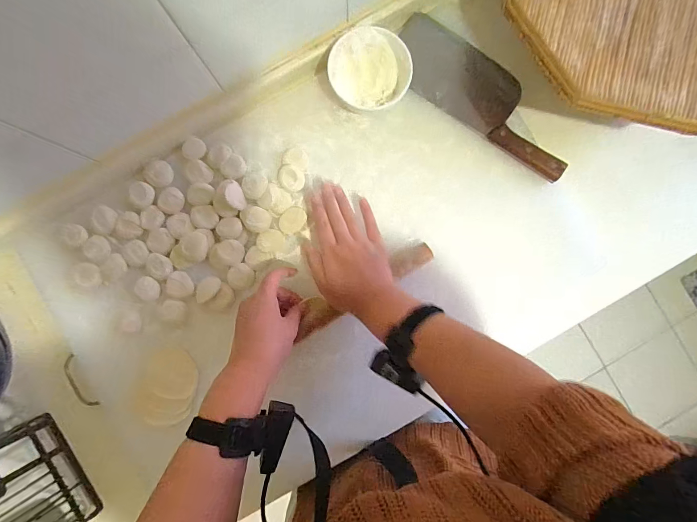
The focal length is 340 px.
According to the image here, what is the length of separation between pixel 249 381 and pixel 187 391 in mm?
192

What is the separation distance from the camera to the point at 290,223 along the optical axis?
51.8 cm

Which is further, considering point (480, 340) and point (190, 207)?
point (190, 207)

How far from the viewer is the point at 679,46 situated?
0.44 metres

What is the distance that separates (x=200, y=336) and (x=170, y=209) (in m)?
0.20

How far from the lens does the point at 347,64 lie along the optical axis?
472 mm

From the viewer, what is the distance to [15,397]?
557mm

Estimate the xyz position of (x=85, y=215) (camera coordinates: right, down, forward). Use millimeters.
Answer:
(-388, -68, 507)

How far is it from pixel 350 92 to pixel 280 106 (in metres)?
0.11

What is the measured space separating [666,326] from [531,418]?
4.868 ft

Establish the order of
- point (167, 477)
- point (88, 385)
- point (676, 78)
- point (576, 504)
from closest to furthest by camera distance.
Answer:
point (576, 504)
point (167, 477)
point (676, 78)
point (88, 385)

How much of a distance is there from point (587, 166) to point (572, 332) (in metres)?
1.08

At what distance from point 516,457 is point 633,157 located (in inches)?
20.04

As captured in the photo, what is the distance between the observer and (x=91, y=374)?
51.6 centimetres

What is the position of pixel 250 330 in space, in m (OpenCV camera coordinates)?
(-0.118, 0.084, 0.413)

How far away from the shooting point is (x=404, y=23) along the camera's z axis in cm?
51.3

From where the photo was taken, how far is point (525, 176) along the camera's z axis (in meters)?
0.51

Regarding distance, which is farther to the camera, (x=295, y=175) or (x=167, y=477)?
(x=295, y=175)

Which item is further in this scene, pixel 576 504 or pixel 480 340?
pixel 480 340

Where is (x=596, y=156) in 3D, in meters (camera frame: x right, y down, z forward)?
(0.373, -0.157, 0.516)

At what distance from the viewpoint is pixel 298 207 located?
1.697ft

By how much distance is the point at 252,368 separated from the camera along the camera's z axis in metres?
0.39

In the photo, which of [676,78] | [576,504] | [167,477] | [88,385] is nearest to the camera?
[576,504]
